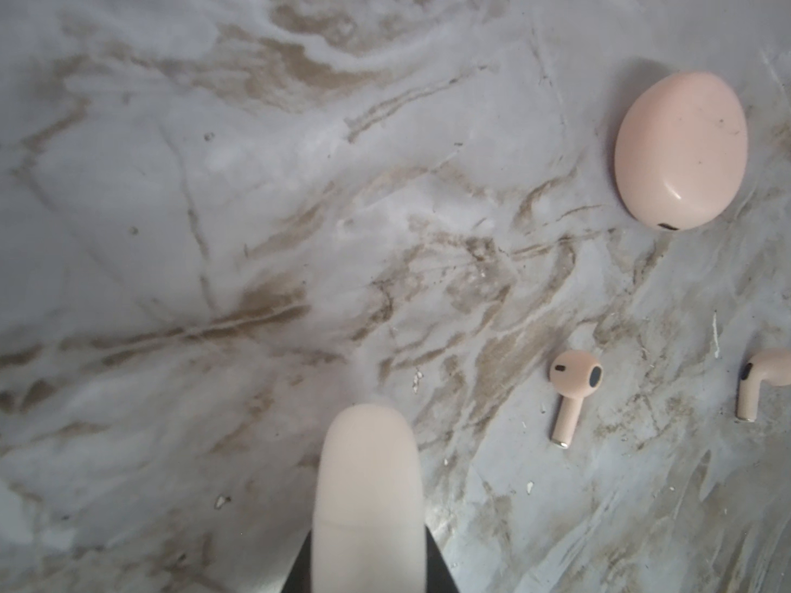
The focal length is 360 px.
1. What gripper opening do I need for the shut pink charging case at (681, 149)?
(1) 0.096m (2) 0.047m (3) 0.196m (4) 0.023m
(2)
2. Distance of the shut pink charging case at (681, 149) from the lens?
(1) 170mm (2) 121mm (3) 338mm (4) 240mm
(2)
